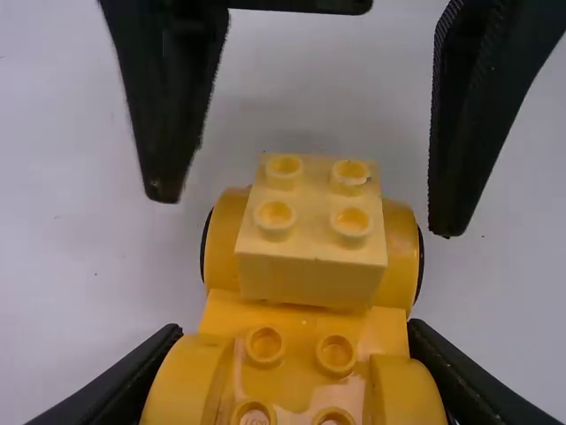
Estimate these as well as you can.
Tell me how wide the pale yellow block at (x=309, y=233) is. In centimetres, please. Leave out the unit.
3.1

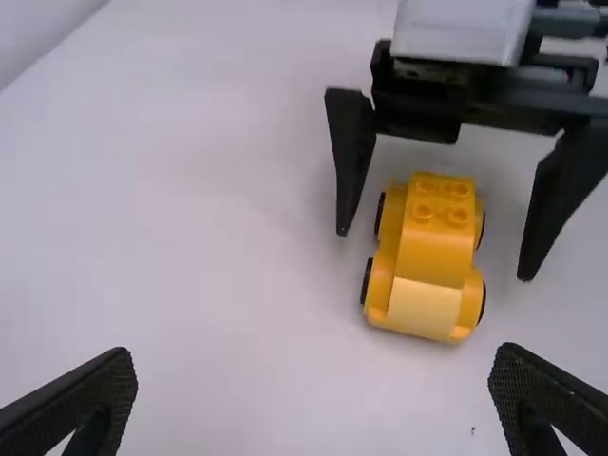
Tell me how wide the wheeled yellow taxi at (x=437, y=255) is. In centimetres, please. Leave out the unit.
4.9

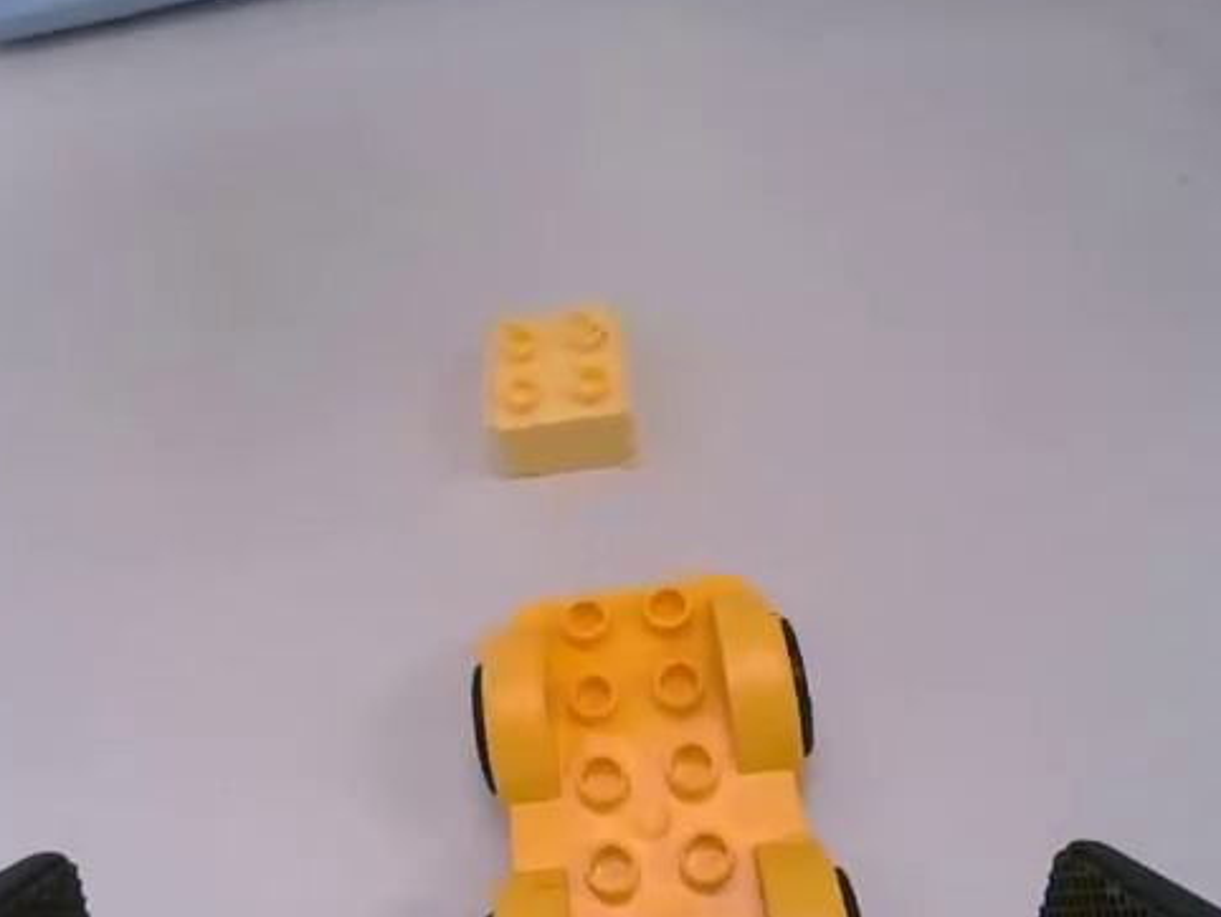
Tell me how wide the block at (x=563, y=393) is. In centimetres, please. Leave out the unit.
3.3

